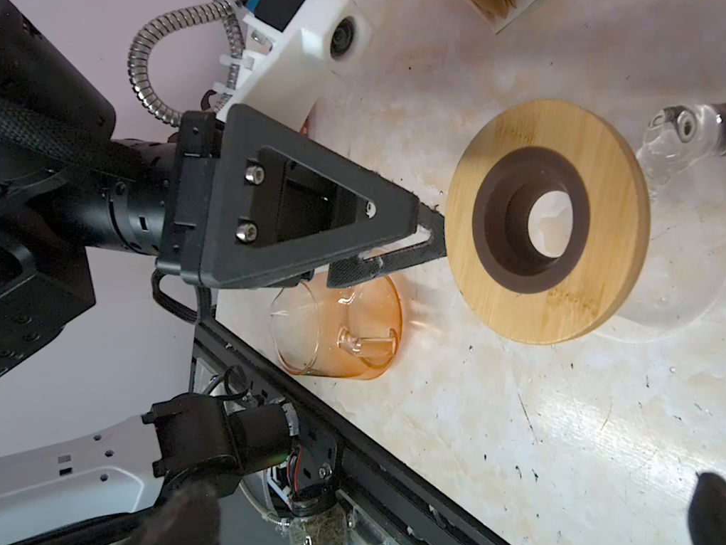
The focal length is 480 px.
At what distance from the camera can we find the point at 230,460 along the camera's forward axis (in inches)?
19.14

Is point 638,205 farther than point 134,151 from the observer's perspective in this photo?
No

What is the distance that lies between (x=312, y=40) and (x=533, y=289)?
150 mm

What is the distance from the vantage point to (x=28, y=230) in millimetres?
255

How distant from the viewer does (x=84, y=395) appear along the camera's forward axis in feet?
2.559

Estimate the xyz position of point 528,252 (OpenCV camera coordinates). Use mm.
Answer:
(76, -9, 207)

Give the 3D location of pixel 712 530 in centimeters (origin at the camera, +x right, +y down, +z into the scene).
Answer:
(6.4, 4.5, 8.1)

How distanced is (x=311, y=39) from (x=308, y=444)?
424 millimetres

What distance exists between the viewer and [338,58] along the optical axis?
0.800 feet

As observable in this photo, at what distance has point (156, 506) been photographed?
479 mm

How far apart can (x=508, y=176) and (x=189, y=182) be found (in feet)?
0.439

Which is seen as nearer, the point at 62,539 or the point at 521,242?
the point at 521,242

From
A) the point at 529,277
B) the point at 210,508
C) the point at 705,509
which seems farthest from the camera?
the point at 529,277

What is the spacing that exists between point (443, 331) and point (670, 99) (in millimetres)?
239

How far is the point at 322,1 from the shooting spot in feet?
0.737

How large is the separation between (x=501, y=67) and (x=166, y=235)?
10.58 inches

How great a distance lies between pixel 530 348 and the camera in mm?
335

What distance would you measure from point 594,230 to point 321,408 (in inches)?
16.83

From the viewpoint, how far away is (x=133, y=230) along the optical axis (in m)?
0.252

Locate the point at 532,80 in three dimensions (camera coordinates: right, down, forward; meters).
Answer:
(0.126, -0.134, 0.329)

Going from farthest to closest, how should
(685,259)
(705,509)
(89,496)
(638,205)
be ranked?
(89,496) → (685,259) → (638,205) → (705,509)

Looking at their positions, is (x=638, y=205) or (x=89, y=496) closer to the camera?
(x=638, y=205)

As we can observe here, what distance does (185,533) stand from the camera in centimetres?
9.5
